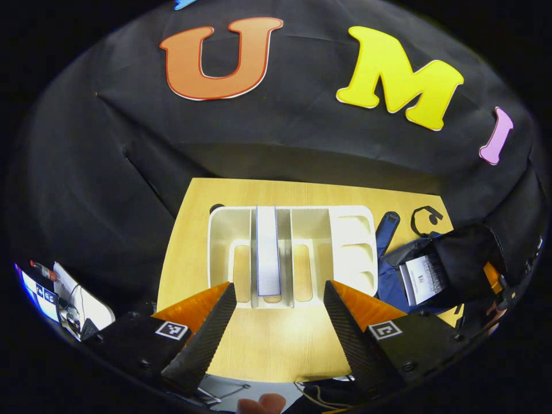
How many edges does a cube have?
Twelve edges
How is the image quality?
It is bright enough to see the table clearly, but strongly distorted by a fisheye lens and dark at the corners.
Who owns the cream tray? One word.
Unknown
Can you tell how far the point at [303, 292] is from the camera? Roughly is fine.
About 401 mm.
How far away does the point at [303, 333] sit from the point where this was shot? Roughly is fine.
About 338 mm.
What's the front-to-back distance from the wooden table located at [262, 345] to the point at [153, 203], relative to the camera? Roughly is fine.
About 434 mm.
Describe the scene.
A wide-angle view shows a light wooden table holding a cream-coloured tray with compartments, with a long pale object standing in it. Black fabric hangs behind the table, decorated with large colourful letters, and dark items lie at the right. Two dark gripper fingers with orange parts and square markers reach in from the bottom.
